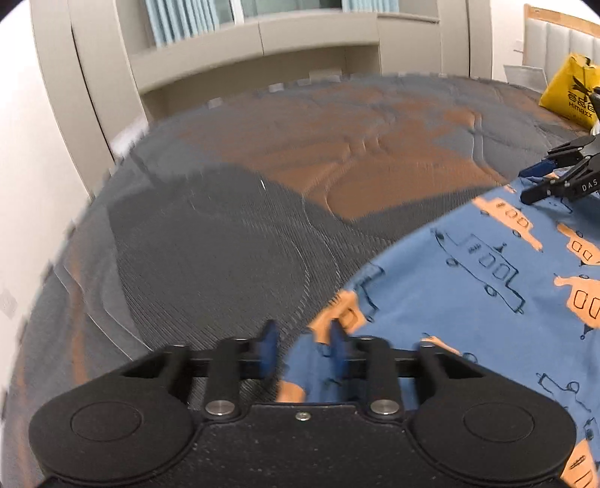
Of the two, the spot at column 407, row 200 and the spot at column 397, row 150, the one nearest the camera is the spot at column 407, row 200.
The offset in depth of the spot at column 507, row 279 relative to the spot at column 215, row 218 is -12.0 centimeters.
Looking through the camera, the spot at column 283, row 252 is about 24.1 centimeters away.
